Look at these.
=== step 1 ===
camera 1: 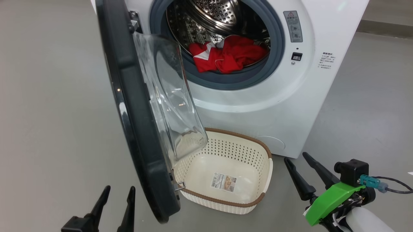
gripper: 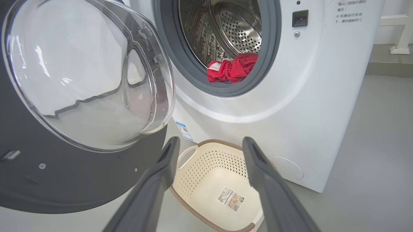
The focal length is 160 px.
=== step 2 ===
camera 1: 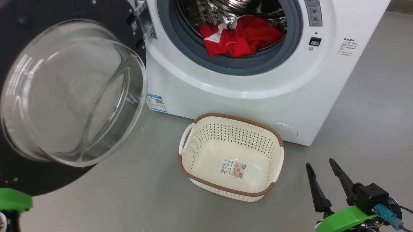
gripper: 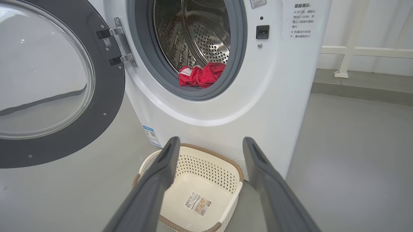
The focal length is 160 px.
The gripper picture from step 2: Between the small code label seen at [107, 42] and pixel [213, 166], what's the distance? About 48.6 centimetres apart.
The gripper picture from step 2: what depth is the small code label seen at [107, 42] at Depth: 43.3 centimetres.
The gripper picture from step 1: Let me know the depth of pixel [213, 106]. Roughly 51.0 centimetres from the viewpoint.
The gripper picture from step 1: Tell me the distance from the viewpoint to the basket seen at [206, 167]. The depth is 59.6 centimetres.
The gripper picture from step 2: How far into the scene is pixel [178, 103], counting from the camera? Pixel [178, 103] sits about 51.7 centimetres away.
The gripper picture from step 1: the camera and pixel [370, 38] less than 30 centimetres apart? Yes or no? yes
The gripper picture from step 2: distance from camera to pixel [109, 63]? Somewhere near 44.9 centimetres.
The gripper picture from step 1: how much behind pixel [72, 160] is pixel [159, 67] Roughly 12.0 centimetres farther from the camera.
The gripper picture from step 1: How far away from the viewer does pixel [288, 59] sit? I'd say 28.4 centimetres.
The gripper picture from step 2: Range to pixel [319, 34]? It's roughly 22.9 centimetres from the lens.
